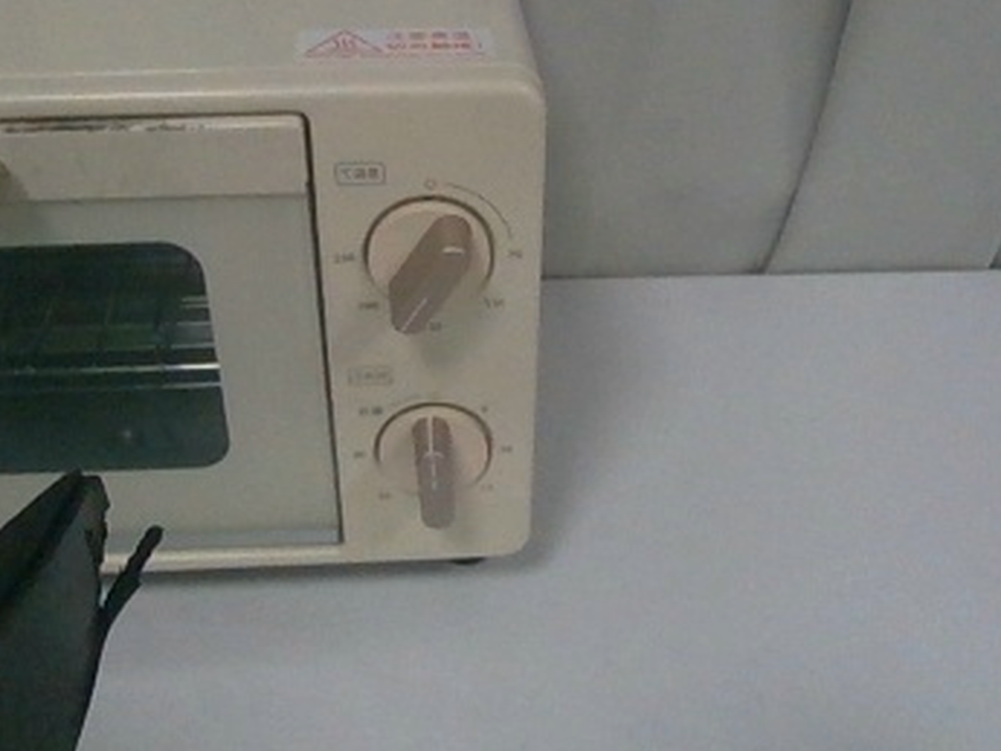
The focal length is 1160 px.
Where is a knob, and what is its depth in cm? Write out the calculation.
Position in the image: (433, 271)
Opposite edges: (381, 288), (476, 221)
Apparent size = sqrt((476 - 381)**2 + (288 - 221)**2) = 116 px
True size ~ 3.4 cm
Depth = focal length * true size / apparent size = 1160 * 3.4 / 116 = 34.0 cm
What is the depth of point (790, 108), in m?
0.539
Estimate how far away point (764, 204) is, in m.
0.572
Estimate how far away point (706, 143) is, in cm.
55.0
